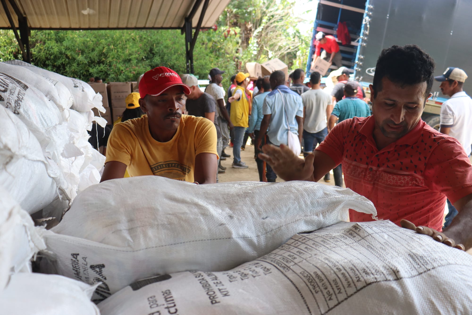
Measured from the camera, the man in red baseball cap at column 162, row 135 is 2.31 m away.
Measured in 3D, the distance from the man in red baseball cap at column 162, row 135 to the yellow t-shirt at column 162, row 153 is 0.09 m.
The image puts the blue baseball cap at column 452, row 75 at a depth of 3.84 m.
The white woven sack at column 185, row 225 lies at roughly 1.32 m from the camera.
